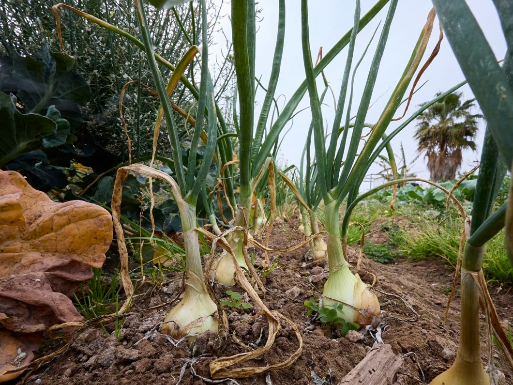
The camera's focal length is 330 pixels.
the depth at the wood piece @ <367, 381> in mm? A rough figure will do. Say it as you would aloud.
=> Three hundred twenty-one millimetres.
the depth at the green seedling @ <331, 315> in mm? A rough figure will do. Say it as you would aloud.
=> Four hundred twenty-six millimetres.
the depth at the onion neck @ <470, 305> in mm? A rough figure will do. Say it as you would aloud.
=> Two hundred seventy-nine millimetres.
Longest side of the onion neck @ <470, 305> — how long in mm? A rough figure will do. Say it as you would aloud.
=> Ninety-eight millimetres.
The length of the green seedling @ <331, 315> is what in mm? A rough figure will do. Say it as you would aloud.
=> Seventy-eight millimetres.
